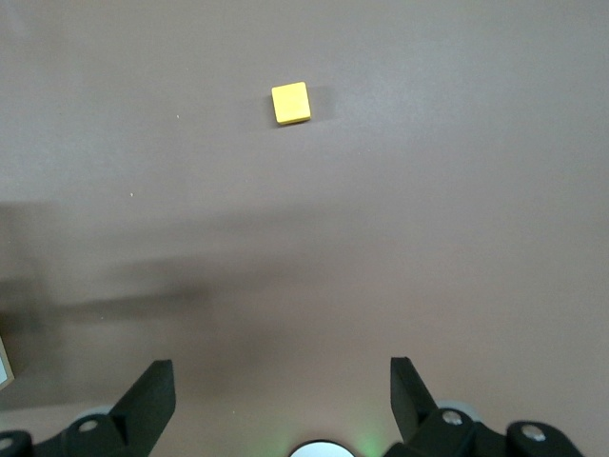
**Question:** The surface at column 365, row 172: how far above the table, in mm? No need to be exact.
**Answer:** The surface at column 365, row 172 is 0 millimeters above the table.

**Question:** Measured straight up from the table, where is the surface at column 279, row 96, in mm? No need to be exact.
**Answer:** Relative to the table, the height of the surface at column 279, row 96 is 41 millimeters.

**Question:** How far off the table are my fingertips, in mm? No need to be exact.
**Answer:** The fingertips are 458 millimeters off the table.

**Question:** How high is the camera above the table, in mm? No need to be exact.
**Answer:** The camera is 605 millimeters above the table.

